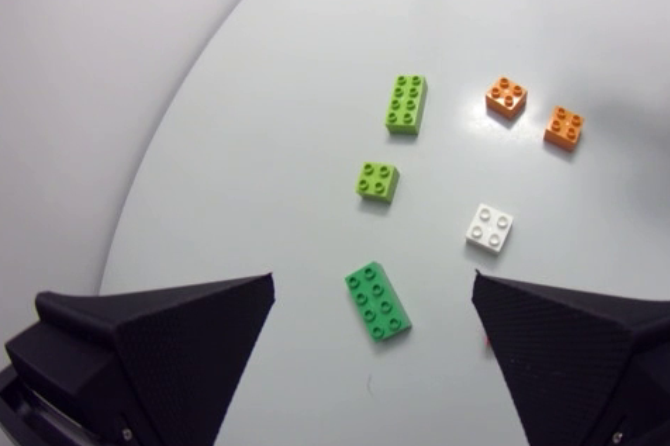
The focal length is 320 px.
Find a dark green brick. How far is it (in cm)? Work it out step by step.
Pixel: (379, 301)
Edges: (358, 311), (396, 292)
Size in pixels = sqrt((396 - 358)**2 + (311 - 292)**2) = 42 px
Physical size ~ 3.6 cm
Depth = focal length * physical size / size in pixels = 320 * 3.6 / 42 = 27.4 cm
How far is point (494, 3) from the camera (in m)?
0.35
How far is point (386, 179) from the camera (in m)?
0.29
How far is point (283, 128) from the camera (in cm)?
38.5
